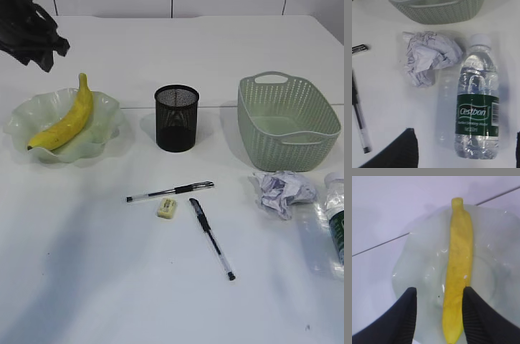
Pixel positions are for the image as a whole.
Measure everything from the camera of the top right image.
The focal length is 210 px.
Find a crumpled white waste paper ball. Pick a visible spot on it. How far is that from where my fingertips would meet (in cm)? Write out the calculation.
Where the fingertips would meet: pixel (465, 133), depth ≈ 12.1 cm
Crumpled white waste paper ball: pixel (428, 55), depth ≈ 30.6 cm
Ahead = object depth − fingertip depth = 30.6 − 12.1 = 18.5 cm
Right of the fingertips ≈ -5.5 cm
Down from the fingertips ≈ -7.5 cm
Total distance = √(ahead² + right² + down²) = √(18.5² + (-5.5)² + (-7.5)²) = 20.7 cm
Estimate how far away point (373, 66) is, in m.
0.367
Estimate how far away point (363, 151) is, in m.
0.341
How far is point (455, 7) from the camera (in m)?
0.296
